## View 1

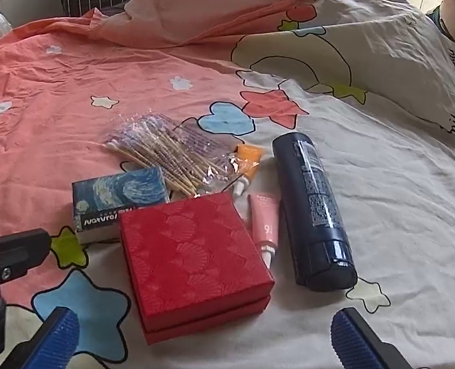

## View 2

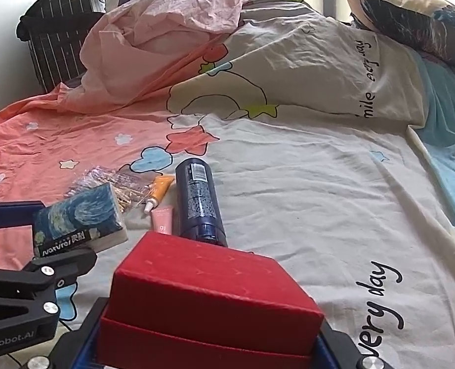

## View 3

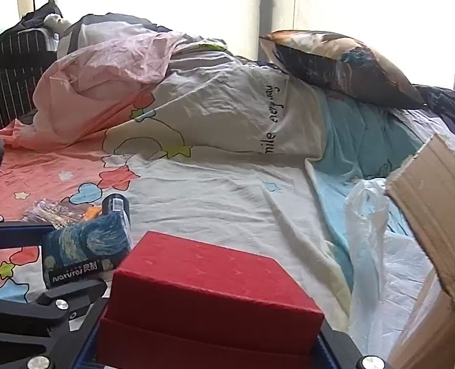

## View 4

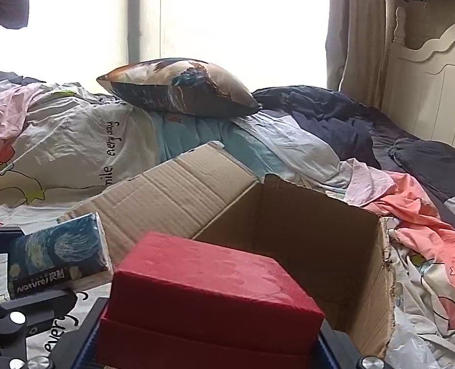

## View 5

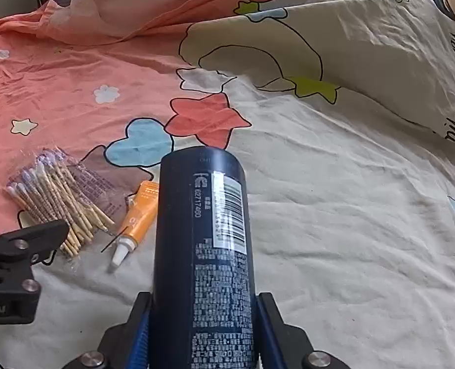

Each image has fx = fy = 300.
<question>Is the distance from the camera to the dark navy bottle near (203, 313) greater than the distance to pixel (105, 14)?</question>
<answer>No</answer>
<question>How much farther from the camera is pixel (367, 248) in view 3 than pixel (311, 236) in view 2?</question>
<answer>59 mm</answer>
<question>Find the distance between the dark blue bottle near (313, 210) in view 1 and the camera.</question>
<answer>192 mm</answer>
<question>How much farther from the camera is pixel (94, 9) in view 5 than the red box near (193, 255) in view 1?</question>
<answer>205 mm</answer>
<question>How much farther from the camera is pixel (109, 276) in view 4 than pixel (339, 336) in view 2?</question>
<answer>64 mm</answer>
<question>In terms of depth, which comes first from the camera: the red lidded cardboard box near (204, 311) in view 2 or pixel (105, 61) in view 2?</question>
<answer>The red lidded cardboard box near (204, 311) in view 2</answer>
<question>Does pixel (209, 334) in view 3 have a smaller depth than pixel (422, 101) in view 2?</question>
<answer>Yes</answer>
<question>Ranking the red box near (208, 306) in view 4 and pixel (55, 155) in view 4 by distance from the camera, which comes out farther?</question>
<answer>Pixel (55, 155) in view 4</answer>
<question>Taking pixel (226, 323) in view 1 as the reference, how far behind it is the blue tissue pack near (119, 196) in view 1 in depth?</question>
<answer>32 mm</answer>
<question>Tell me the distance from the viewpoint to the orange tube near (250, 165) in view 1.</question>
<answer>250 mm</answer>
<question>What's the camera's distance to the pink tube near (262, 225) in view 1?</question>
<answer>200 mm</answer>
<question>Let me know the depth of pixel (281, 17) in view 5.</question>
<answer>308 mm</answer>
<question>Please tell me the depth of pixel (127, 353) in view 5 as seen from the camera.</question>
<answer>74 mm</answer>
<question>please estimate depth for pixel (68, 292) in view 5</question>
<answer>164 mm</answer>
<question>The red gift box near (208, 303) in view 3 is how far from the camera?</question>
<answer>85 mm</answer>
